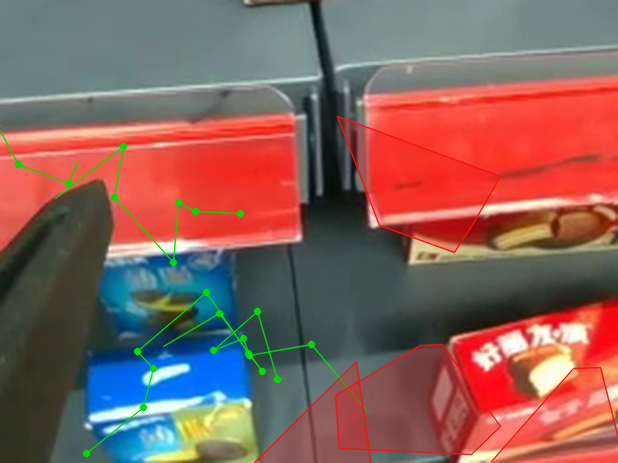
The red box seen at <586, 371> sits 447 millimetres from the camera.
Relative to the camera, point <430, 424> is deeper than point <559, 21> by 324 millimetres.
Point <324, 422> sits 539 millimetres from the camera.
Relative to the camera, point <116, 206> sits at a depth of 208 millimetres.
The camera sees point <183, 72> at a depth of 205 millimetres.
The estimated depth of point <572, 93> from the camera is 200 millimetres.
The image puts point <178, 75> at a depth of 204 millimetres.
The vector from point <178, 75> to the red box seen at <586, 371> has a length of 341 millimetres.
